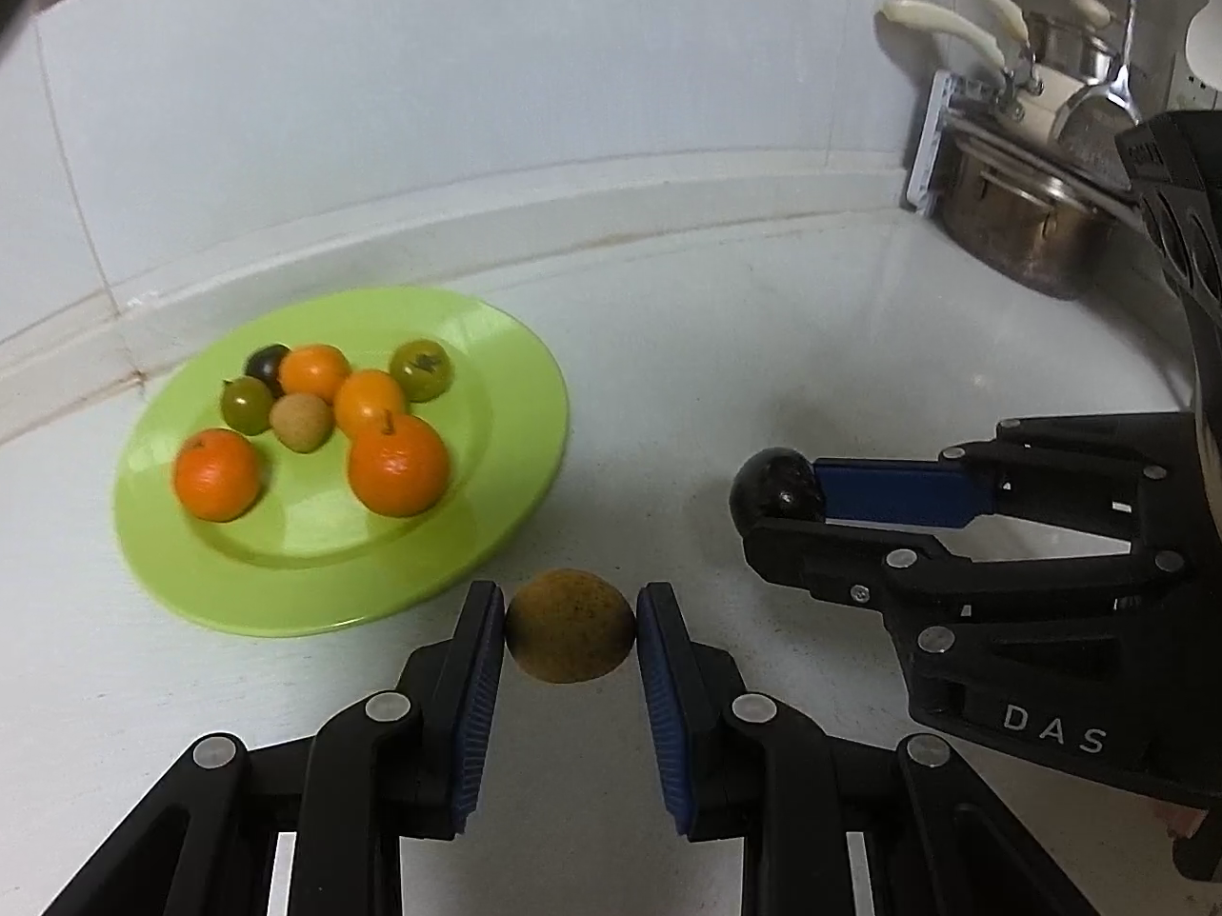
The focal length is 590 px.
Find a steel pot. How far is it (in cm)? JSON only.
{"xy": [1025, 223], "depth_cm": 38.3}
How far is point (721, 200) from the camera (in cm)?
42.2
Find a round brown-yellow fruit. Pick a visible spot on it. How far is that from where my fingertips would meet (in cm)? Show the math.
Where the fingertips would meet: pixel (568, 601), depth ~ 13.1 cm
Round brown-yellow fruit: pixel (570, 625), depth ~ 10.6 cm
Ahead = object depth - fingertip depth = 10.6 - 13.1 = -2.5 cm
Right of the fingertips ~ 0.1 cm
Down from the fingertips ~ -0.2 cm
Total distance = sqrt(ahead**2 + right**2 + down**2) = sqrt((-2.5)**2 + 0.1**2 + (-0.2)**2) = 2.5 cm
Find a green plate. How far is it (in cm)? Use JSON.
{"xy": [501, 413], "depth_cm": 25.6}
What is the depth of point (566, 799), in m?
0.153
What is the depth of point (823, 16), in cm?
34.9
